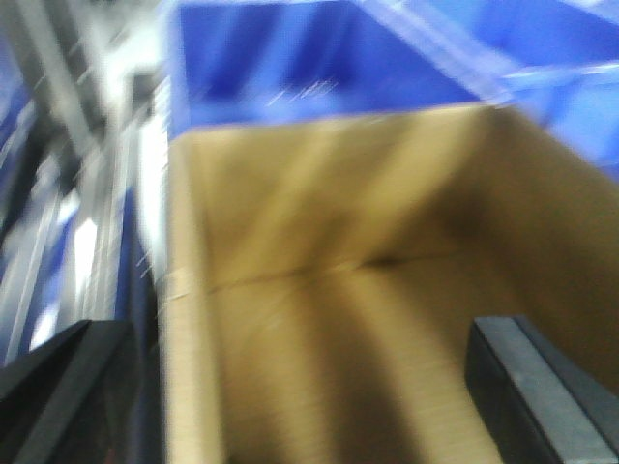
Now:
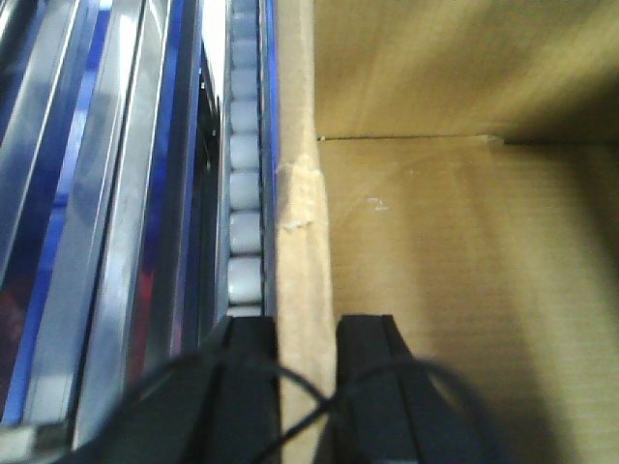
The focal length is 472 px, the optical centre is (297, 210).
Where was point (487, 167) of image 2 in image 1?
[359, 280]
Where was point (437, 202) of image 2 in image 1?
[327, 307]
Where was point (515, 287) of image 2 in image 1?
[387, 356]
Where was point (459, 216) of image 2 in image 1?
[343, 313]
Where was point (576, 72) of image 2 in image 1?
[390, 210]
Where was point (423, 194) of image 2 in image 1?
[317, 303]
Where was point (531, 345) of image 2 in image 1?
[404, 394]
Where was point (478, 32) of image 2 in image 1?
[320, 195]
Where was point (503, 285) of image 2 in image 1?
[379, 356]
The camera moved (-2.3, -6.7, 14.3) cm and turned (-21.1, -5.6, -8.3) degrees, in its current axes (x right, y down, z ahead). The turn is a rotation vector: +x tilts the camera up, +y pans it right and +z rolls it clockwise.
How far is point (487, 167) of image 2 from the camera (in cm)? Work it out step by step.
In image 1: (359, 280)
Lens distortion: small
Without the rotation = (359, 280) rotated by (21.1, 5.6, 8.3) degrees = (410, 116)
Disparity in x = 410 - 487 = -77 px
Pixels from centre = 410 - 297 = 113 px
Depth = (focal length · move right - pixels from centre · move ahead) / disparity = (472 · (-2.3) - 113 · 14.3) / (-77) = (-1085.6 - 1615.9) / (-77) = -2701.5 / (-77) = 35.1 cm
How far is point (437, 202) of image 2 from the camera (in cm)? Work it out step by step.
In image 1: (327, 307)
Lens distortion: small
Without the rotation = (327, 307) rotated by (21.1, 5.6, 8.3) degrees = (372, 138)
Disparity in x = 372 - 437 = -65 px
Pixels from centre = 372 - 297 = 75 px
Depth = (focal length · move right - pixels from centre · move ahead) / disparity = (472 · (-2.3) - 75 · 14.3) / (-65) = (-1085.6 - 1072.5) / (-65) = -2158.1 / (-65) = 33.2 cm
